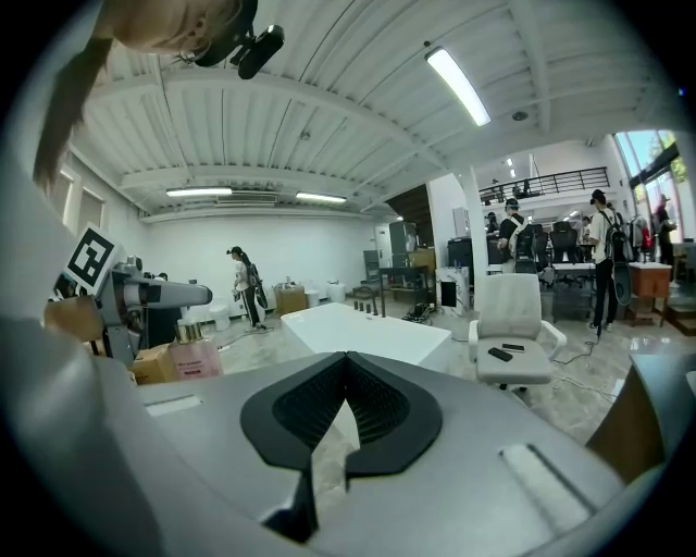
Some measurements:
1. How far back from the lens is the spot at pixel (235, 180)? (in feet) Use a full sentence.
The range from the camera to the spot at pixel (235, 180) is 8.2 feet.
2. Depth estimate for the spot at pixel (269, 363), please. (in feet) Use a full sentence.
The spot at pixel (269, 363) appears at a camera distance of 5.5 feet.
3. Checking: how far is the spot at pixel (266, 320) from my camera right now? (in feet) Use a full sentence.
Seen from the camera, the spot at pixel (266, 320) lies at a depth of 10.8 feet.
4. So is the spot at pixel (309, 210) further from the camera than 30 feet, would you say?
no
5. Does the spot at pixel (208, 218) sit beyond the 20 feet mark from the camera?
no
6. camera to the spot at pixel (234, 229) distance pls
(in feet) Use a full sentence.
The spot at pixel (234, 229) is at a depth of 10.9 feet.
